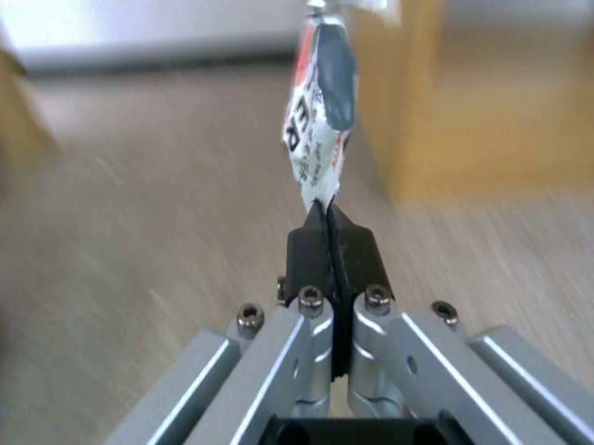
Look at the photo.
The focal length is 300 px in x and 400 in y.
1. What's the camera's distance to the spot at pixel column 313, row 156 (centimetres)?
14.3
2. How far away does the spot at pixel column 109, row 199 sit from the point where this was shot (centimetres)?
47.9
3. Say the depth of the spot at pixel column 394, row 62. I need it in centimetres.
40.0
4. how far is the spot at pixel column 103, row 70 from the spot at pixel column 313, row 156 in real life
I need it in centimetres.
87.3
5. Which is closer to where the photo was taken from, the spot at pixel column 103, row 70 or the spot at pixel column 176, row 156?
spot at pixel column 176, row 156
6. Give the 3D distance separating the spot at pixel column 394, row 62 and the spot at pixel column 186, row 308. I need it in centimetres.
35.9
